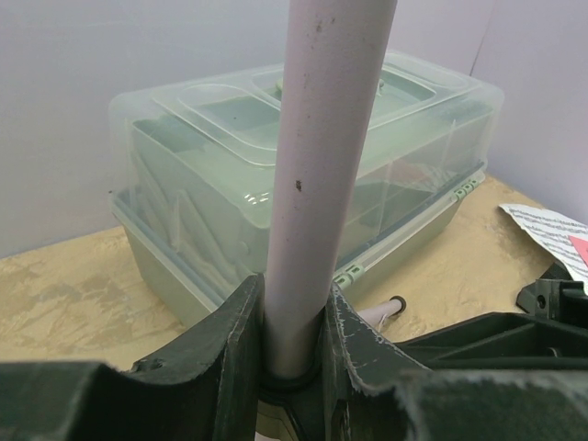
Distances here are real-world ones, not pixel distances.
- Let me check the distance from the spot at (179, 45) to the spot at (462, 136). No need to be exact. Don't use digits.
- Thirty-three centimetres
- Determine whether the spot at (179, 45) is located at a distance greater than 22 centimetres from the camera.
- Yep
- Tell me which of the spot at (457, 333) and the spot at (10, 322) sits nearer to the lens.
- The spot at (457, 333)
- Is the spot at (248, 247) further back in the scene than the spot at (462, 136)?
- Nope
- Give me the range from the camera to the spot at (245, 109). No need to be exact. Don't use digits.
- Thirty-four centimetres
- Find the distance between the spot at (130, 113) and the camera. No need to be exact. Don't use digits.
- Thirty-two centimetres
